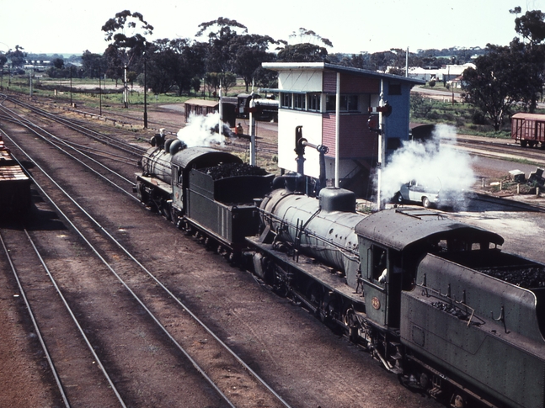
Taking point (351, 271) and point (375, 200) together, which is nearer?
point (351, 271)

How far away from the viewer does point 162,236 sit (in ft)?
89.6

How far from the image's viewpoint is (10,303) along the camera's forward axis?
1902 centimetres

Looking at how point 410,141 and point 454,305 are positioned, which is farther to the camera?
point 410,141

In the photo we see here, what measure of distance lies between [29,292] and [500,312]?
14.9 metres

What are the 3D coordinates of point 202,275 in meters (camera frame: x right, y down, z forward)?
(-2.35, 2.41, 21.80)

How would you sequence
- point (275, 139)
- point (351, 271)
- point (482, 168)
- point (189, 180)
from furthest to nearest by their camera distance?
1. point (275, 139)
2. point (482, 168)
3. point (189, 180)
4. point (351, 271)

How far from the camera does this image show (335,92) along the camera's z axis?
111 feet

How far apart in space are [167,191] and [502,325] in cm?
2078

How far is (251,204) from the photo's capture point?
2215 centimetres

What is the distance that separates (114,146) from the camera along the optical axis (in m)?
56.4

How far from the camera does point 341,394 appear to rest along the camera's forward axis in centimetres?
1305

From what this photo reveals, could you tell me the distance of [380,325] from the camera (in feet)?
43.5

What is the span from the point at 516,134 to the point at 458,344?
164 ft

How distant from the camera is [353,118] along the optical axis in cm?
3374

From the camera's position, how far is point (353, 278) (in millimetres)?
15027

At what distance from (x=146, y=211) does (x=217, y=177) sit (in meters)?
11.0

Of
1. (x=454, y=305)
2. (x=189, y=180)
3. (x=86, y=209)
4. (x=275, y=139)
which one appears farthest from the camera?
(x=275, y=139)

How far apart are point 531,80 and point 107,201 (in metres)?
47.8

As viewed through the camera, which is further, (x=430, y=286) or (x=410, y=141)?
(x=410, y=141)

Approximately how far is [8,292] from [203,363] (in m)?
8.50

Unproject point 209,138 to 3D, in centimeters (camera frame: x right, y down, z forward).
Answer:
(-360, -375, 3685)

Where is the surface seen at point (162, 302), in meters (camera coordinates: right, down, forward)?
(-3.25, 2.91, 19.13)
